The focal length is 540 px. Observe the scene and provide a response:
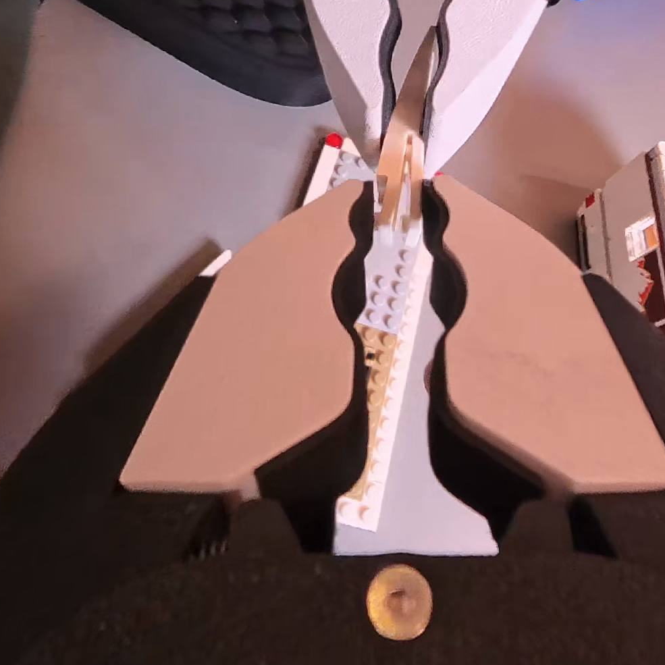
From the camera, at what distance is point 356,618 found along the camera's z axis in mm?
55

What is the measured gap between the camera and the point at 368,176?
0.251 metres

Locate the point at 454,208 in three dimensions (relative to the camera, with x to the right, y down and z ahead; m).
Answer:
(0.026, -0.027, 0.108)

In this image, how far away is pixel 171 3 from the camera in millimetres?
240

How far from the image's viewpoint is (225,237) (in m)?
0.238

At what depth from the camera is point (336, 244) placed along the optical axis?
102mm

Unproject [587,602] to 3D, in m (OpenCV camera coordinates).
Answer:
(0.024, 0.023, 0.053)

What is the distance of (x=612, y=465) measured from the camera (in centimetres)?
6.6

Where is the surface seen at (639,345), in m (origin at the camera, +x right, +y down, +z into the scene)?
(0.046, 0.001, 0.078)

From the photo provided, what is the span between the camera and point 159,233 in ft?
0.768

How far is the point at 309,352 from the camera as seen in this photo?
8.3 cm

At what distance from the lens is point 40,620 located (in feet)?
0.206
